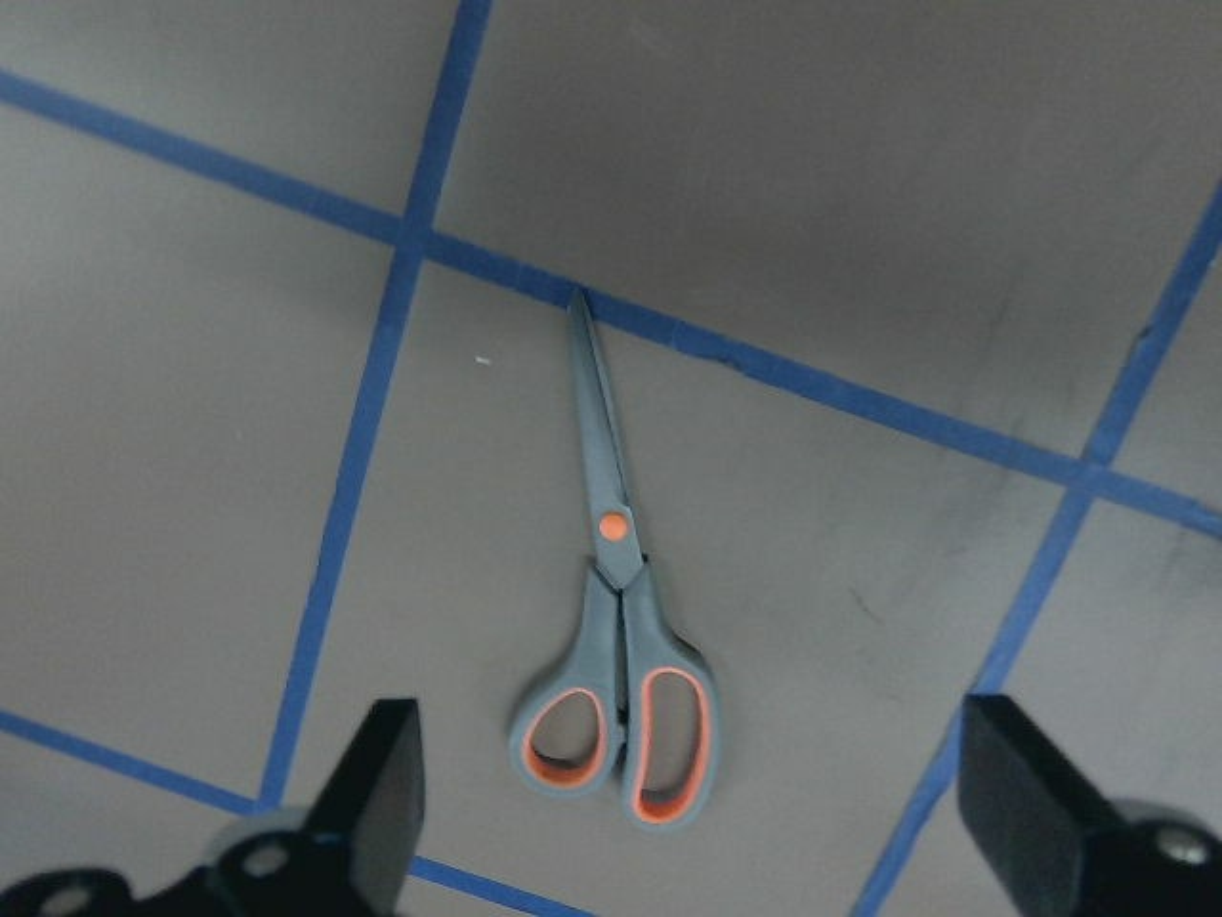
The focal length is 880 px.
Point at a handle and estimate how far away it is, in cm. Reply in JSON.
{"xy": [659, 654], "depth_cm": 31.2}
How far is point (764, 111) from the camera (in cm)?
26.9
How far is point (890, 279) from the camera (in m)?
0.276
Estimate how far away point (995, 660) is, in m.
0.304
